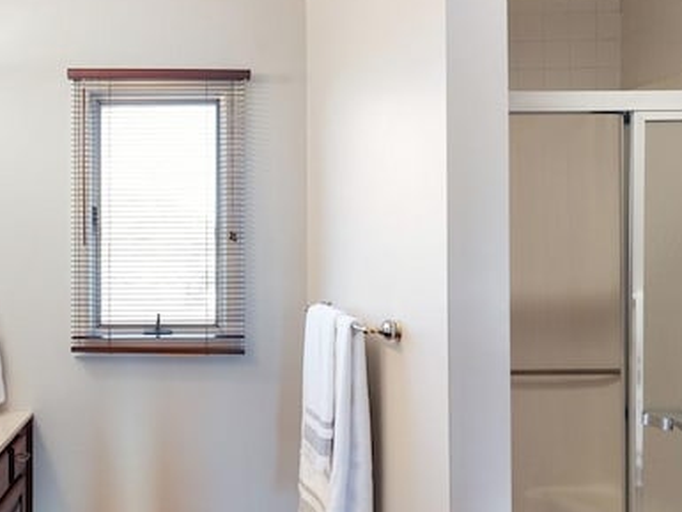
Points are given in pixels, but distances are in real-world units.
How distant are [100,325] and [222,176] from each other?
777 mm

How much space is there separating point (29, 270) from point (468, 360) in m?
1.70

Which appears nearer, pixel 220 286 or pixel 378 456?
pixel 378 456

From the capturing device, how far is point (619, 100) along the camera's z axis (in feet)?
5.18

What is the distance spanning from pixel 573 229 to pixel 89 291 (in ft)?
5.54

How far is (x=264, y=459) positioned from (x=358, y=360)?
0.96 metres

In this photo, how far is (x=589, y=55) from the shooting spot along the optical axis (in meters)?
2.42

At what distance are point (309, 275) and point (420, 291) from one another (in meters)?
0.98

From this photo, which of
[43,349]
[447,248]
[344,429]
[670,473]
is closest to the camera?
[447,248]

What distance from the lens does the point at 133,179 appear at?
78.8 inches

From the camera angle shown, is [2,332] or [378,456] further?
[2,332]

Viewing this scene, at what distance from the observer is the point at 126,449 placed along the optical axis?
1.97 meters

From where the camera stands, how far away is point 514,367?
60.7 inches

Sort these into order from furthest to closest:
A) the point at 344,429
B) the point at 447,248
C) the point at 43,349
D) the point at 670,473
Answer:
the point at 43,349 → the point at 670,473 → the point at 344,429 → the point at 447,248

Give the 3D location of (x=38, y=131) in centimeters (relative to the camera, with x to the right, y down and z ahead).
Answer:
(-120, -49, 193)

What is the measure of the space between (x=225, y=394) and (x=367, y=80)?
1.30 metres

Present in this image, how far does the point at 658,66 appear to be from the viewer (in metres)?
2.28

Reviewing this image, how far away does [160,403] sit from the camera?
2004 millimetres

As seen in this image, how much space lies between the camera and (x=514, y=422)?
153 centimetres

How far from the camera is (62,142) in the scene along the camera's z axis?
6.40ft

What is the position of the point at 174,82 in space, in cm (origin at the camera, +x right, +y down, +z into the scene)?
(-66, -68, 202)

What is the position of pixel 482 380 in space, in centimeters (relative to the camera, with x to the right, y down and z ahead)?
(27, 25, 108)

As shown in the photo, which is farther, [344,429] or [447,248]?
[344,429]
